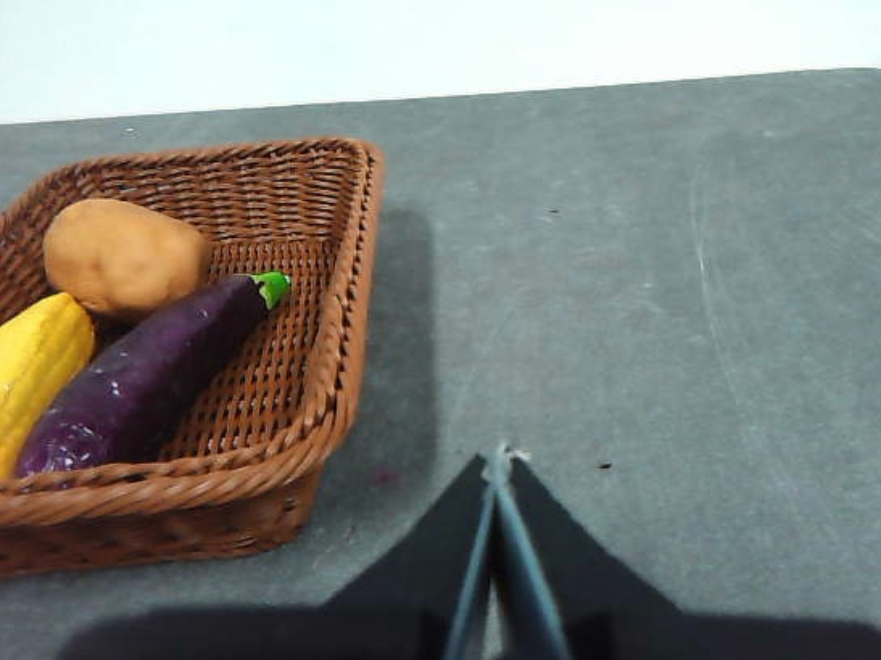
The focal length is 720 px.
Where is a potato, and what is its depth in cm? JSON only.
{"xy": [123, 256], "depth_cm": 33.0}
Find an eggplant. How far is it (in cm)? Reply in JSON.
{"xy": [136, 380], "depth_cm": 27.5}
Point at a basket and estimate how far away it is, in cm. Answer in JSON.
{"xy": [351, 292], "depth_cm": 29.7}
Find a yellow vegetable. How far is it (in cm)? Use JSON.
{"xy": [23, 380], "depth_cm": 28.0}
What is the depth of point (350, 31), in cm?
67.7
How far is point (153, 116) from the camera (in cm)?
71.1
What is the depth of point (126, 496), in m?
0.21
